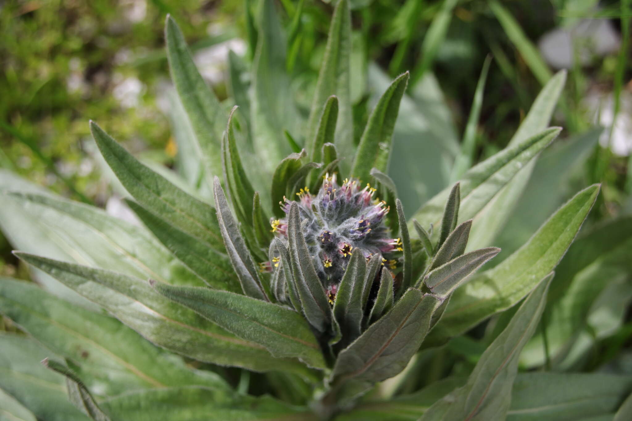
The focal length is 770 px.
how wide the flower cluster is in centimeters? ~3.9 cm
I'm wondering how far the blurred white stone at (581, 40) is from the flower cluster at (339, 228). (Unit: centimeters) ~30.0 cm
How long is the blurred white stone at (581, 40) in reality in centimeters? ~5.0 cm
Find the distance between the blurred white stone at (581, 40) and the camera. (Unit: centimeters) ~47.0 cm
The flower cluster — depth in centimeters? ~23.9 cm
